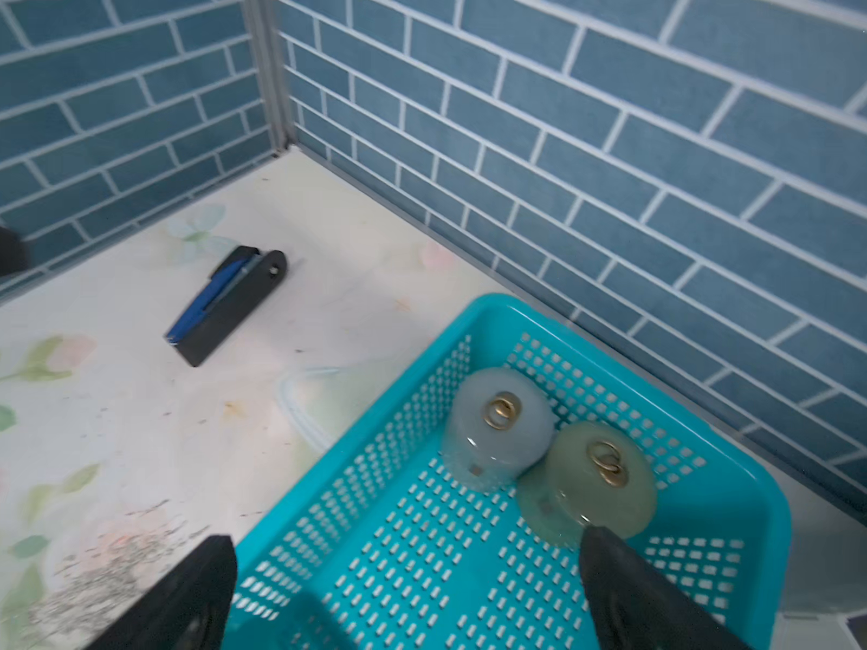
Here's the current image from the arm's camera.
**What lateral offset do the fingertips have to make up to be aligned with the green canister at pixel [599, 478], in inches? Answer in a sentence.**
Taken left-right from the claw, the green canister at pixel [599, 478] is located 6.0 in to the right.

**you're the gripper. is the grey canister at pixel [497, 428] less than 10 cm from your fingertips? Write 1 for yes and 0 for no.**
0

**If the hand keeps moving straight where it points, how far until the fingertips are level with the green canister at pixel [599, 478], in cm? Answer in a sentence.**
In the gripper's forward direction, the gap from the tips to the green canister at pixel [599, 478] measures 13.9 cm.

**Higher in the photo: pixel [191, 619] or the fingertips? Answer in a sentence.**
In the photo, the fingertips appear higher than pixel [191, 619].

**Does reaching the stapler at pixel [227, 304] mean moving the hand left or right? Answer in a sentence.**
The stapler at pixel [227, 304] is positioned to the gripper's left.

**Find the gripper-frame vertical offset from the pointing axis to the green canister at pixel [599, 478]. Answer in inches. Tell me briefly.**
Move the gripper 5.0 in down.

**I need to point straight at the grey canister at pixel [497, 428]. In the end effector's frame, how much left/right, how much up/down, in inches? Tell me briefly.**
Move 3.1 in to the right and 4.0 in down.

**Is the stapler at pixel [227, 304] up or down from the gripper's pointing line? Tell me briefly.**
You'd move down.

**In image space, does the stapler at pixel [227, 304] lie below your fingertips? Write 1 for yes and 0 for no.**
0.

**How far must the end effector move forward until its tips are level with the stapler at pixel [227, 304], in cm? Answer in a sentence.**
The stapler at pixel [227, 304] lies ahead of the gripper tips, along the gripper axis, by 31.7 cm.

